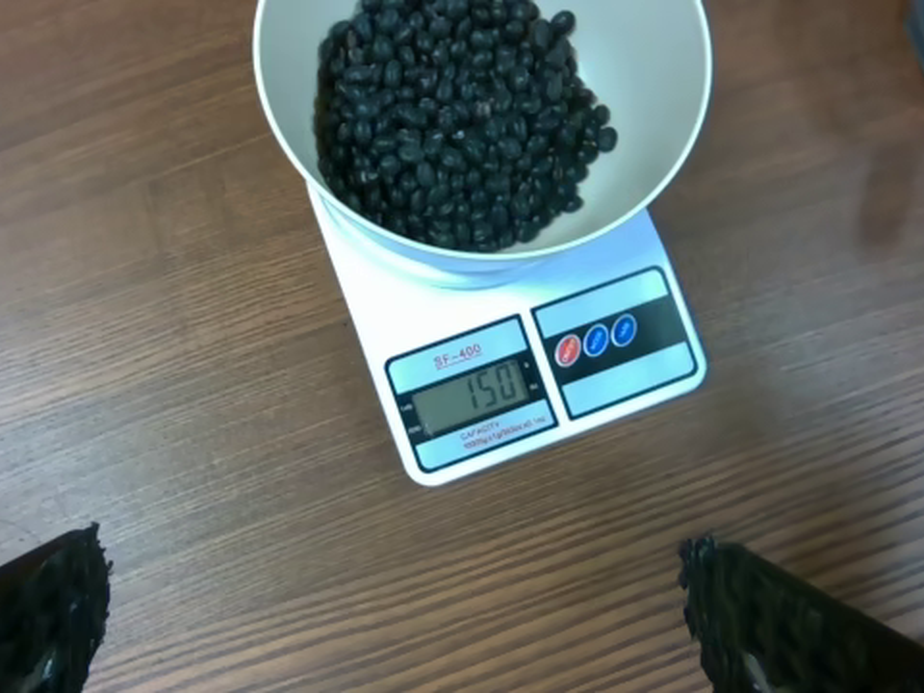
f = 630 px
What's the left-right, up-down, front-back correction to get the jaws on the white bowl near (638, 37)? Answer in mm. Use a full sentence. From the current fingertip position, the white bowl near (638, 37) is reached by moving 96 millimeters right, 75 millimeters up and 223 millimeters forward.
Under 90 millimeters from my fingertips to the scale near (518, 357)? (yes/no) no
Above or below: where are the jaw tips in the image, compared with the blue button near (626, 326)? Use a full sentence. In the image, the jaw tips are below the blue button near (626, 326).
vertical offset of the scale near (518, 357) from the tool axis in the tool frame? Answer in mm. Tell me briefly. You'd move 60 millimeters down.
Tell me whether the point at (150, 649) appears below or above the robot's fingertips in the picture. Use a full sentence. In the picture, the point at (150, 649) is below the robot's fingertips.
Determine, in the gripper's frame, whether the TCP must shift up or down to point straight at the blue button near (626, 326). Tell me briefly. It's down in the gripper's frame.
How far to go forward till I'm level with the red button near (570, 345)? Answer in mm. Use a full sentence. For the fingertips to be even with the red button near (570, 345), the arm must advance 193 millimeters.
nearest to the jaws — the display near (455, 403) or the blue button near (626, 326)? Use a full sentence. For the display near (455, 403) versus the blue button near (626, 326), the item nearer the tool tip is the display.
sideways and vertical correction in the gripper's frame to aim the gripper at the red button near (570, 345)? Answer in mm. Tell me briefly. Move 75 millimeters right and 56 millimeters down.
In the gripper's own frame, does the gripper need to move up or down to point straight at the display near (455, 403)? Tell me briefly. Move the gripper down.
